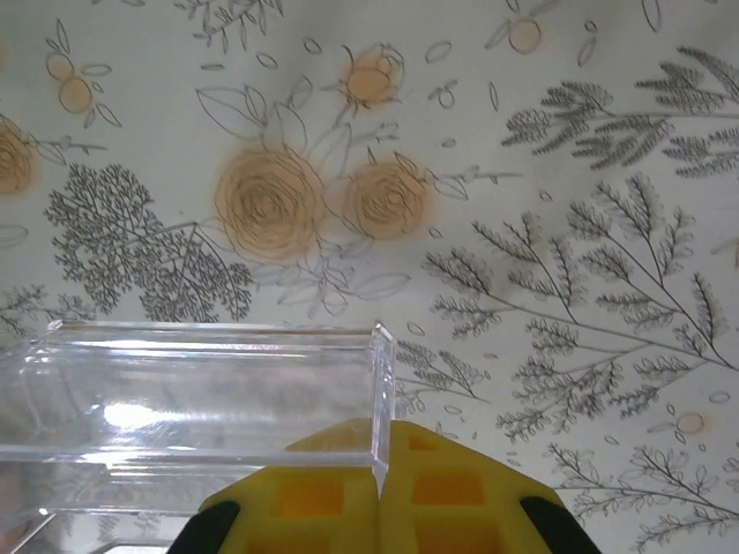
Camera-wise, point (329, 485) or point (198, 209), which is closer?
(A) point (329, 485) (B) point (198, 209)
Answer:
(A) point (329, 485)
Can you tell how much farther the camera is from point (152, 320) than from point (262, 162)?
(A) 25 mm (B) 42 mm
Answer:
(A) 25 mm
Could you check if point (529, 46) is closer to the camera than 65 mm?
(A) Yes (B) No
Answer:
(B) No
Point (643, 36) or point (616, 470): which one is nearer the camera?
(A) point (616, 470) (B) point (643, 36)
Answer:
(B) point (643, 36)
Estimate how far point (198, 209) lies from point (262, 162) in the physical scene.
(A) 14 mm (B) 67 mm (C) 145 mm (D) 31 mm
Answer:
(D) 31 mm
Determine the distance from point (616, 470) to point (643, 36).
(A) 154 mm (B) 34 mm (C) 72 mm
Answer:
(A) 154 mm
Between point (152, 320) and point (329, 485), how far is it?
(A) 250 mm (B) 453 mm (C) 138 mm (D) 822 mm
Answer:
(C) 138 mm
